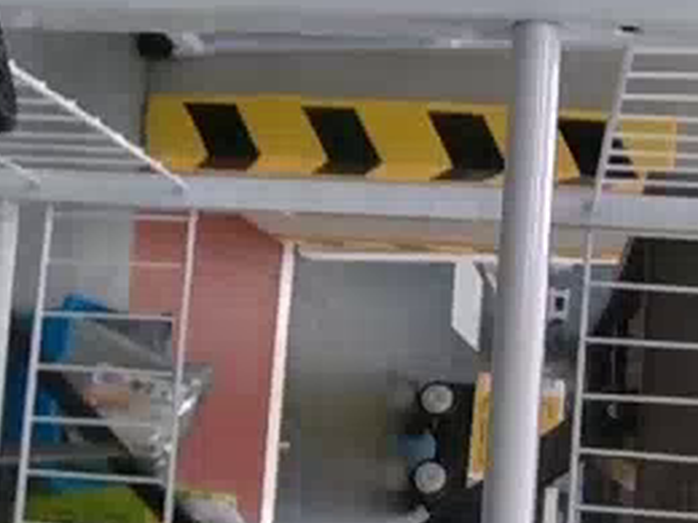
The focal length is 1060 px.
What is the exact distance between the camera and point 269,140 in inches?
63.91

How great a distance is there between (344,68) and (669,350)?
3.999 feet

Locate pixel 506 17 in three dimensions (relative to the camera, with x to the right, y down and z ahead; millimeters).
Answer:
(37, -56, 250)

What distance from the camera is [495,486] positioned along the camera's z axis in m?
0.237

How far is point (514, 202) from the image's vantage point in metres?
0.245

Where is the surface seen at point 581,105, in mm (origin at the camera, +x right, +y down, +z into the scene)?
(340, -225, 1552)

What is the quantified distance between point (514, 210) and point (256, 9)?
0.080 m

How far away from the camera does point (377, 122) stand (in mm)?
1596

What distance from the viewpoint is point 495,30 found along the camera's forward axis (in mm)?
262

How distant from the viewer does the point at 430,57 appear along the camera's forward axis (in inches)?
63.43

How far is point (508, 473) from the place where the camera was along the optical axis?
0.236 meters

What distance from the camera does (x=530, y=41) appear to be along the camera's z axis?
24.9cm

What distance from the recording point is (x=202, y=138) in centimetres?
164.7

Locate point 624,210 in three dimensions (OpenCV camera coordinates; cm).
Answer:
(12.7, -2.3, 48.6)
